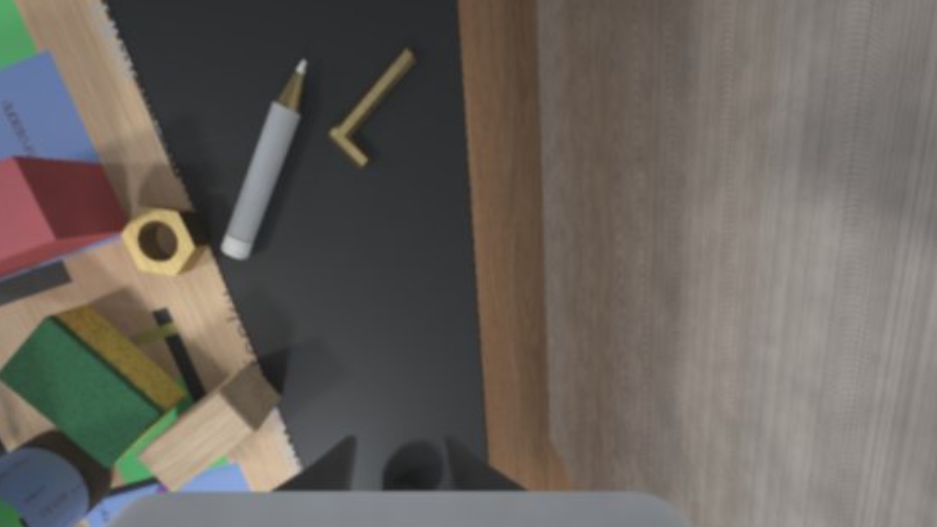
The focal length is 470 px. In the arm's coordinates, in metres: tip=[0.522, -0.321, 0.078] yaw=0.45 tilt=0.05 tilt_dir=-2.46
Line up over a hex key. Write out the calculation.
Hex key: pixel (368, 107)
Spot straight below the gripper: (412, 328)
Error right in the image ≈ -0.028 m
Error up in the image ≈ 0.133 m
Image right, in the arm's axes = (cos(yaw), sin(yaw)) = (cos(0.45), sin(0.45)) = (0.900, 0.435)
Image up, in the arm's axes = (-sin(yaw), cos(yaw)) = (-0.435, 0.900)
Move = error right · image right + error up · image up = -0.028 · (0.900, 0.435) + 0.133 · (-0.435, 0.900) = (-0.083, 0.108) m
Target = tip + move = (0.522, -0.321) + (-0.083, 0.108) = (0.439, -0.213) m
Length of the move = √((-0.083)² + 0.108²) = 0.136 m
Lined up already (within 0.02 m)? 0.136 ≥ 0.02, so no
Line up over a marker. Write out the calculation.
Marker: pixel (265, 168)
Spot straight below the gripper: (412, 328)
Error right in the image ≈ -0.087 m
Error up in the image ≈ 0.099 m
Image right, in the arm's axes = (cos(yaw), sin(yaw)) = (cos(0.45), sin(0.45)) = (0.900, 0.435)
Image up, in the arm's axes = (-sin(yaw), cos(yaw)) = (-0.435, 0.900)
Move = error right · image right + error up · image up = -0.087 · (0.900, 0.435) + 0.099 · (-0.435, 0.900) = (-0.121, 0.051) m
Target = tip + move = (0.522, -0.321) + (-0.121, 0.051) = (0.401, -0.270) m
Length of the move = √((-0.121)² + 0.051²) = 0.131 m
Lined up already (within 0.02 m)? 0.131 ≥ 0.02, so no
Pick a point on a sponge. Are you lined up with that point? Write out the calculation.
Sponge: pixel (90, 383)
Spot straight below the gripper: (412, 328)
Error right in the image ≈ -0.198 m
Error up in the image ≈ -0.030 m
Image right, in the arm's axes = (cos(yaw), sin(yaw)) = (cos(0.45), sin(0.45)) = (0.900, 0.435)
Image up, in the arm's axes = (-sin(yaw), cos(yaw)) = (-0.435, 0.900)
Move = error right · image right + error up · image up = -0.198 · (0.900, 0.435) + (-0.030) · (-0.435, 0.900) = (-0.165, -0.113) m
Target = tip + move = (0.522, -0.321) + (-0.165, -0.113) = (0.357, -0.434) m
Length of the move = √((-0.165)² + (-0.113)²) = 0.200 m
Lined up (within 0.02 m)? 0.200 ≥ 0.02, so no
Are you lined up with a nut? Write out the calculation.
Nut: pixel (149, 246)
Spot straight below the gripper: (412, 328)
Error right in the image ≈ -0.164 m
Error up in the image ≈ 0.052 m
Image right, in the arm's axes = (cos(yaw), sin(yaw)) = (cos(0.45), sin(0.45)) = (0.900, 0.435)
Image up, in the arm's axes = (-sin(yaw), cos(yaw)) = (-0.435, 0.900)
Move = error right · image right + error up · image up = -0.164 · (0.900, 0.435) + 0.052 · (-0.435, 0.900) = (-0.170, -0.025) m
Target = tip + move = (0.522, -0.321) + (-0.170, -0.025) = (0.352, -0.346) m
Length of the move = √((-0.170)² + (-0.025)²) = 0.172 m
Lined up (within 0.02 m)? 0.172 ≥ 0.02, so no
